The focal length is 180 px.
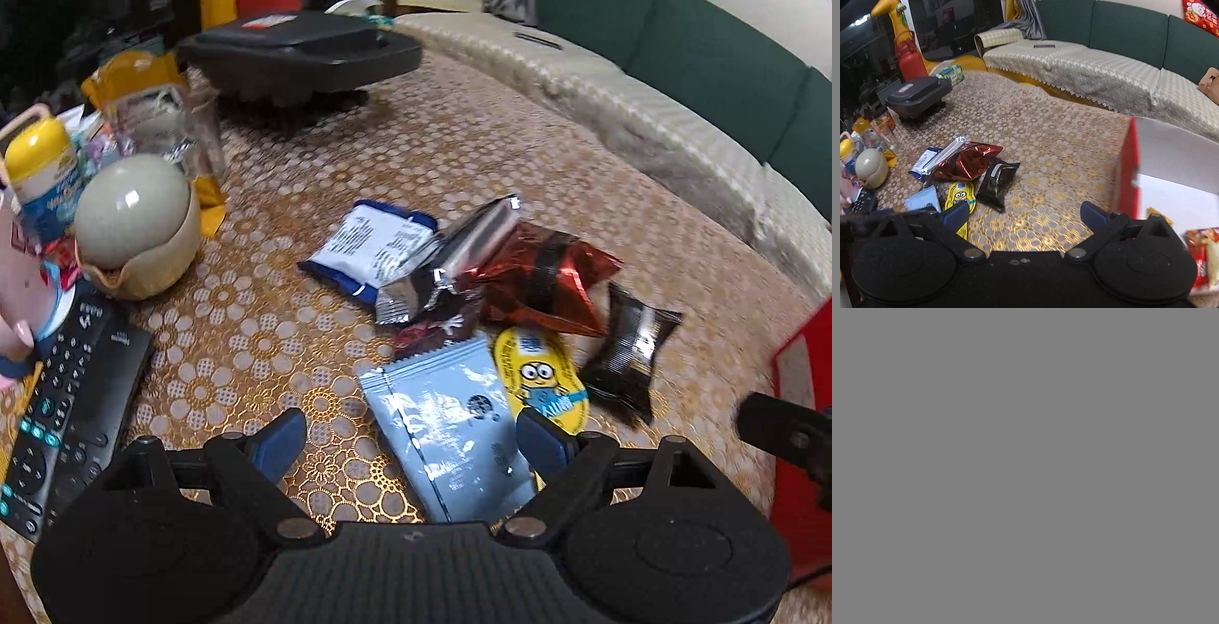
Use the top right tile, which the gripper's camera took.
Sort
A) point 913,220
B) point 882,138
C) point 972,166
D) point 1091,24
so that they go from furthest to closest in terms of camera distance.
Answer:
point 1091,24
point 882,138
point 972,166
point 913,220

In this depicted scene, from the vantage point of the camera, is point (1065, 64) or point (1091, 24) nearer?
point (1065, 64)

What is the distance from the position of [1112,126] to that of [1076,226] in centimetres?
25.1

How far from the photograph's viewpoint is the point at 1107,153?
0.312 metres

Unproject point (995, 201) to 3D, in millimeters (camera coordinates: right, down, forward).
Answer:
(-45, 58, 252)

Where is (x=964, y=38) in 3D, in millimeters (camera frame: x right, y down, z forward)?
(-682, -1344, 1495)

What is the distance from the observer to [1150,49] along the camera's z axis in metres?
0.859

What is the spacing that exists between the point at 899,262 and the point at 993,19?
7.240 feet

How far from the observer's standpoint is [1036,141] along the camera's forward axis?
1.150 ft

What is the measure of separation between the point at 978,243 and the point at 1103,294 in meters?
0.222

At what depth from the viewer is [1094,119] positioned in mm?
383

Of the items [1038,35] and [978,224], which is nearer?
[978,224]

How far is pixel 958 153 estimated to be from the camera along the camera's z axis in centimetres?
27.0

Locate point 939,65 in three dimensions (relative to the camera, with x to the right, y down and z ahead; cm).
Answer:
(-33.0, -36.6, 54.2)

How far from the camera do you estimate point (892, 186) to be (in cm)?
30.7

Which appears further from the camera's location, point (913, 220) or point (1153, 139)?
point (1153, 139)

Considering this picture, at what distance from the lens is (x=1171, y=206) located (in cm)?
21.6

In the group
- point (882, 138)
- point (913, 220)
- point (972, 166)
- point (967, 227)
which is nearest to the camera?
point (913, 220)

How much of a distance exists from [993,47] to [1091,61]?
35.32 inches

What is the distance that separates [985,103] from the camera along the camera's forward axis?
47.8 cm

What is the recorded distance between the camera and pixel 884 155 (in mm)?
335

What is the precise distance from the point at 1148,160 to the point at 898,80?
2.731 meters

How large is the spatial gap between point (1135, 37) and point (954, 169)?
1465 millimetres
